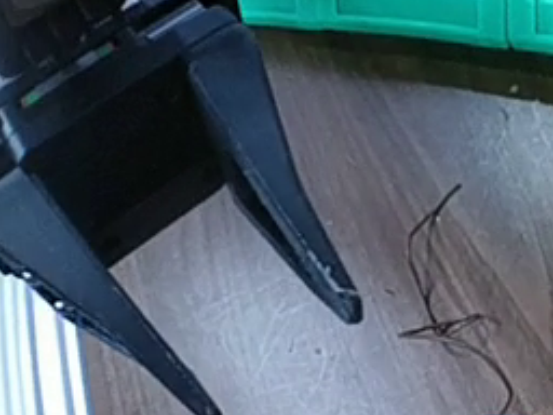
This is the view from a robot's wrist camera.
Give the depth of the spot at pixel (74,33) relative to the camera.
about 193 millimetres
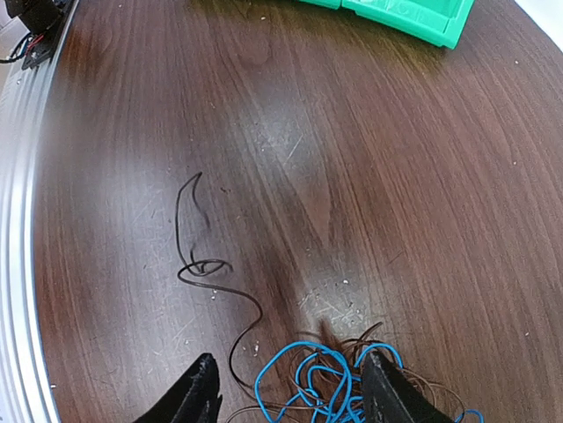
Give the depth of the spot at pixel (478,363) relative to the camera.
about 169 millimetres
